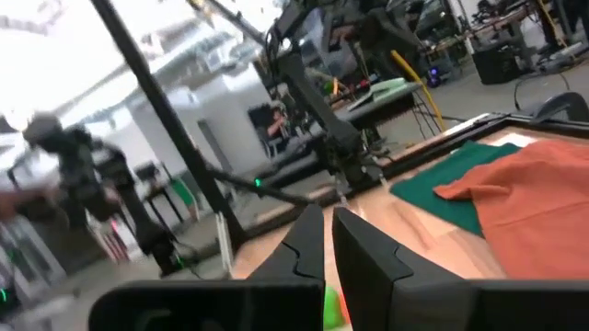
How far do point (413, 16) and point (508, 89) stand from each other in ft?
12.09

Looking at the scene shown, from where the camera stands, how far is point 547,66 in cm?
338.3

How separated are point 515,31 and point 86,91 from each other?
570.7 centimetres

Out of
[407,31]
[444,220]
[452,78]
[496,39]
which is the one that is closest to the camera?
[407,31]

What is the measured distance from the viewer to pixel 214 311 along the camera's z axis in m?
0.04

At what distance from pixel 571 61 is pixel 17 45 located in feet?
20.86

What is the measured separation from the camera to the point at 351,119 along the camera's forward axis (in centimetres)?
105.7

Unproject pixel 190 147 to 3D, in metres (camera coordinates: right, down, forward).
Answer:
(-0.258, -0.052, 0.759)

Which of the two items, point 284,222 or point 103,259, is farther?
point 103,259

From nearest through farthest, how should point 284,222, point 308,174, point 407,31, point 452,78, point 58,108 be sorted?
point 407,31, point 284,222, point 308,174, point 58,108, point 452,78

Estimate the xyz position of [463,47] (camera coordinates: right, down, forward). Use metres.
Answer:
(2.551, -1.803, 4.425)

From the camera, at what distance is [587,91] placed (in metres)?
2.58

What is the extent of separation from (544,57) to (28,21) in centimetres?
609.2

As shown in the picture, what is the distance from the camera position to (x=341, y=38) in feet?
1.48

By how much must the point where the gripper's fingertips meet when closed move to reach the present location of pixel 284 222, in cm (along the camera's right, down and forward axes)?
(-3.1, 12.5, 68.6)

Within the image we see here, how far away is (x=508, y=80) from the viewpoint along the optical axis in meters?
3.70

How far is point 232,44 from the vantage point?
4537 millimetres

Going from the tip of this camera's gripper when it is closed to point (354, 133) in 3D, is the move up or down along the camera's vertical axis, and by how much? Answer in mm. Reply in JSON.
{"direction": "up", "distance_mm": 104}

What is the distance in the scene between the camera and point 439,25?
4.44 m

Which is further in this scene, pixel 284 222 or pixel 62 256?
pixel 62 256

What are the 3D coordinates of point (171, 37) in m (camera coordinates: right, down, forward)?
(-1.727, -1.872, 4.251)

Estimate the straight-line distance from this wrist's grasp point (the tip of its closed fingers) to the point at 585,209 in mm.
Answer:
401

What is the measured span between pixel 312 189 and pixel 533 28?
416.4 centimetres

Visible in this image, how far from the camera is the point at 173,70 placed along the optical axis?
4.53 meters

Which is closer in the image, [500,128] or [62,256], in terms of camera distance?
[500,128]

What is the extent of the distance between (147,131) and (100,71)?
3.298 ft

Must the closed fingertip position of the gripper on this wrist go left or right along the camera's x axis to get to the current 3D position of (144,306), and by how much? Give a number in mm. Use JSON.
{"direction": "left", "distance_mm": 29}
